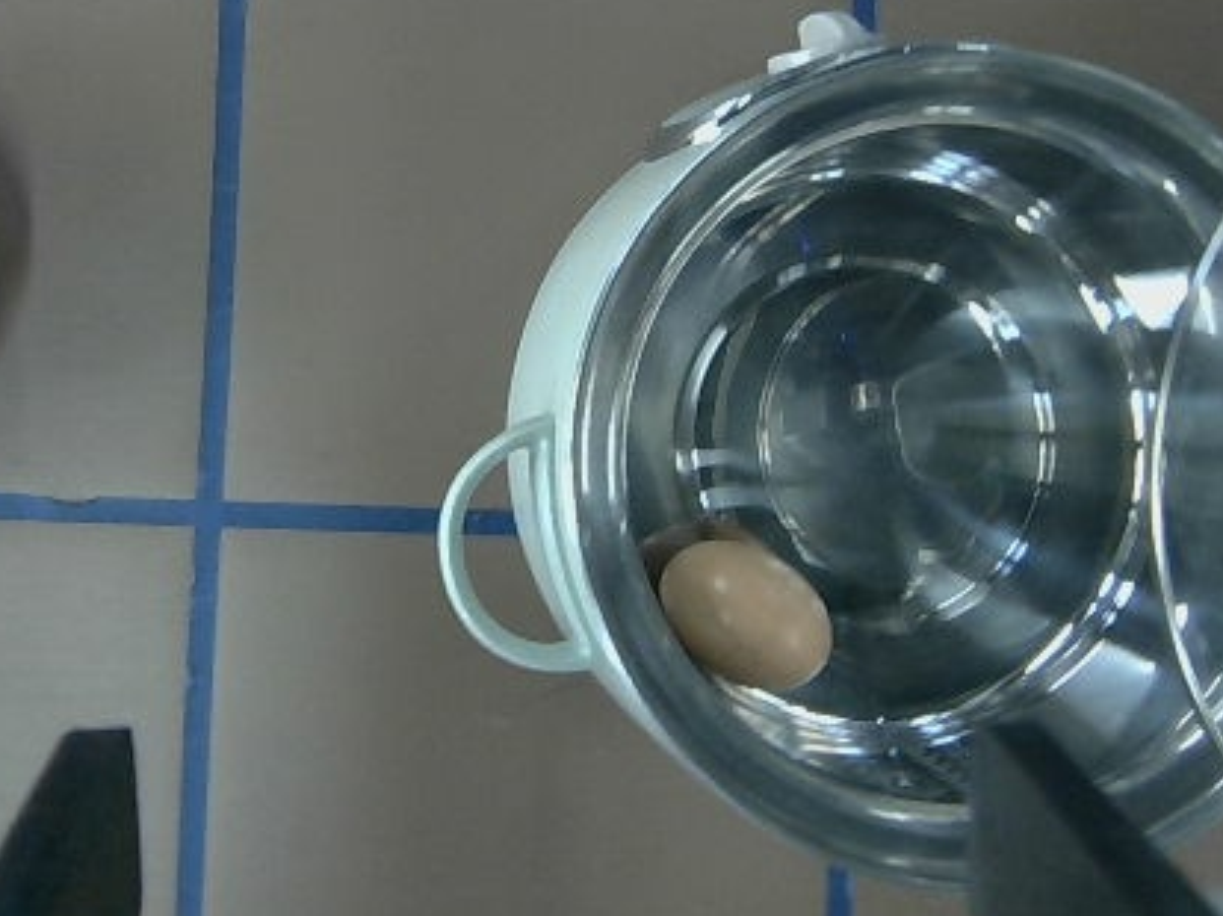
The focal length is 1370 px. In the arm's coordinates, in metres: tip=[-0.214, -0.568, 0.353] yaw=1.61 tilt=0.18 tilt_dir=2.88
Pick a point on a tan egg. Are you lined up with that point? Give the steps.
Tan egg: pixel (748, 619)
Spot straight below the gripper: (438, 518)
Offset right in the picture ≈ 0.101 m
Offset up in the picture ≈ -0.036 m
Picture right, in the arm's axes = (cos(yaw), sin(yaw)) = (cos(1.61), sin(1.61)) = (-0.039, 0.999)
Picture up, in the arm's axes = (-sin(yaw), cos(yaw)) = (-0.999, -0.039)
Move = offset right × picture right + offset up × picture up = 0.101 × (-0.039, 0.999) + (-0.036) × (-0.999, -0.039) = (0.032, 0.102) m
New position = tip + move = (-0.214, -0.568) + (0.032, 0.102) = (-0.182, -0.466) m
Length of the move = √(0.032² + 0.102²) = 0.107 m
Lined up (within 0.02 m)? 0.107 ≥ 0.02, so no
